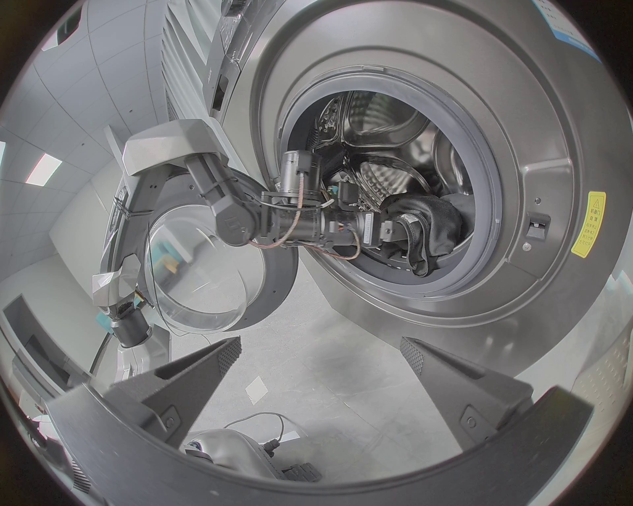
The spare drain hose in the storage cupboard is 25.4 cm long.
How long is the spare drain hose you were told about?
25.4 cm
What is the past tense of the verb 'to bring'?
Brought
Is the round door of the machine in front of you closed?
No, it's open
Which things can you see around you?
Washing machine, robot arm, dark cloth, yellow label, gripper jaws, floor, ceiling light
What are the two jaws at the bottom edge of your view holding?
Nothing
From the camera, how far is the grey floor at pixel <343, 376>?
18.5 inches.
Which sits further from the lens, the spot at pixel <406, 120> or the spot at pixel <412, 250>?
The spot at pixel <406, 120>.
